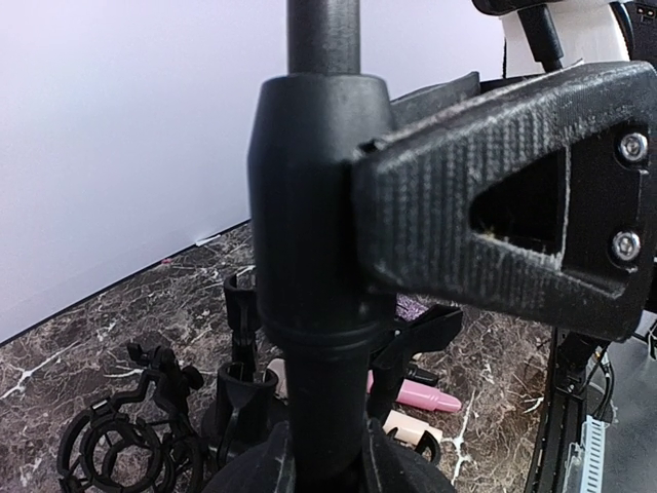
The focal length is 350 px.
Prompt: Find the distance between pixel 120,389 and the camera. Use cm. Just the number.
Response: 38.7

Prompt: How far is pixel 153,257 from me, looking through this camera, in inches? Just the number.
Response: 25.5

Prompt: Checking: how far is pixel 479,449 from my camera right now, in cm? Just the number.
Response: 8.0

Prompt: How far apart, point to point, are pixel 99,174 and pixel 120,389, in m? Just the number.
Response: 0.337

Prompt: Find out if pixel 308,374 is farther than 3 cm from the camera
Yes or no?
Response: Yes.

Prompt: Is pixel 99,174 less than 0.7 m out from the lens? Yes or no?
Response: Yes.

